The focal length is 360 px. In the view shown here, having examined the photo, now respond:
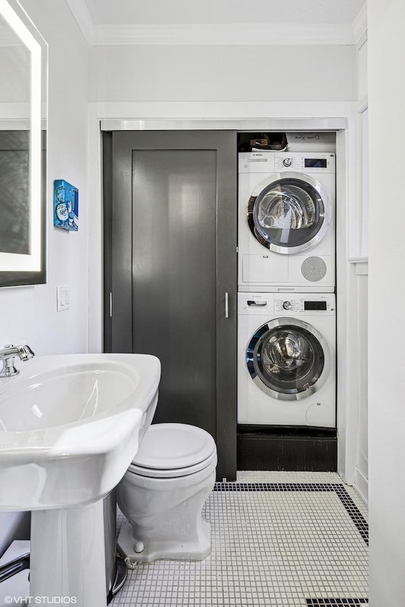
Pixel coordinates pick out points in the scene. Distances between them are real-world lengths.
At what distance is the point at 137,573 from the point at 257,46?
110 inches

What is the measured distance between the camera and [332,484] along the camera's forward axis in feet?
7.12

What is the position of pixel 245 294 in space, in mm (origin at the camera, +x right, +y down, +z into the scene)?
(282, -60, 2373)

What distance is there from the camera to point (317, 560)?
61.7 inches

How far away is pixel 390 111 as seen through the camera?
93 cm

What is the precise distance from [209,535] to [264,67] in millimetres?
2557

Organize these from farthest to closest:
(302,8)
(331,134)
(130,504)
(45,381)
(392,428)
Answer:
(331,134), (302,8), (130,504), (45,381), (392,428)

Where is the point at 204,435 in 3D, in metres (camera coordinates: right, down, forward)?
(0.01, 0.63, 1.74)

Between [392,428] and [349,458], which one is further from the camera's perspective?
[349,458]

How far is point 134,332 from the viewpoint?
227cm

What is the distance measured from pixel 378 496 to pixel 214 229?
163cm

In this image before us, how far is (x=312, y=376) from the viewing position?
2.35m

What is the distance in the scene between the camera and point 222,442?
2.24 m

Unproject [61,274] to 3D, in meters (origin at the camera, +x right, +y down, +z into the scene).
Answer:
(-0.70, -0.15, 1.81)

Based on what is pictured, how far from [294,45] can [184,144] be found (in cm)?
87

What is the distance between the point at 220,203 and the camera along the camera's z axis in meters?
2.21

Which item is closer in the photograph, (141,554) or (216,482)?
(141,554)

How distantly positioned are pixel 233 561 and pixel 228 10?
109 inches

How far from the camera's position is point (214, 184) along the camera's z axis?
7.29ft

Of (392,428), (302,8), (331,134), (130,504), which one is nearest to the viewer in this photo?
(392,428)

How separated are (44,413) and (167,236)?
1400 mm

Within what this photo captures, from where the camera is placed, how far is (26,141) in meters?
1.33

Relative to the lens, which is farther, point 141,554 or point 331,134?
point 331,134
